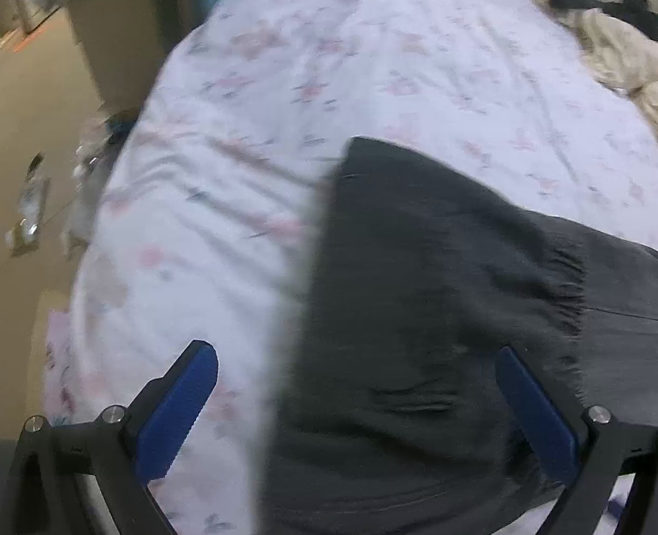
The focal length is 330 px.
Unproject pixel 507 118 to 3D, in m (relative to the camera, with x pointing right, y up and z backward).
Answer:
(0.225, 0.189, -0.345)

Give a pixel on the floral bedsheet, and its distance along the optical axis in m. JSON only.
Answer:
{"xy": [300, 65], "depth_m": 0.315}

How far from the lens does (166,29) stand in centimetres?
30.3

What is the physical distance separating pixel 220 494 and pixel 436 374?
150 mm

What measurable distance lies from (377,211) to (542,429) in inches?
6.71

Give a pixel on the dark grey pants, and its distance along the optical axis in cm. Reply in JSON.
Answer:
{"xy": [408, 334], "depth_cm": 18.5}

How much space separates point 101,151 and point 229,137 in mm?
605

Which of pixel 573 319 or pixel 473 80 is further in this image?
pixel 473 80

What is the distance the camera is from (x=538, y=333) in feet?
0.591

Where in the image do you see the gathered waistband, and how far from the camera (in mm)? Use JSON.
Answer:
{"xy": [569, 291], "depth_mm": 193}

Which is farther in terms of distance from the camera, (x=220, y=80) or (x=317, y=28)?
(x=317, y=28)

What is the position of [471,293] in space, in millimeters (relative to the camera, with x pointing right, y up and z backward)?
(86, -16, -188)

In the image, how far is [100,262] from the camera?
200 millimetres

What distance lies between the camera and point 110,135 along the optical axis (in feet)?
2.078

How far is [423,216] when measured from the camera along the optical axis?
209mm

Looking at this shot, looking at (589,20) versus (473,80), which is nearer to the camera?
(473,80)

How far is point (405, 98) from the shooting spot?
0.323m

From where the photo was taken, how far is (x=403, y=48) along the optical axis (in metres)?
0.361

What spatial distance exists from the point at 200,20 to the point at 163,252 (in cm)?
29.6

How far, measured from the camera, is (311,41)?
0.333m
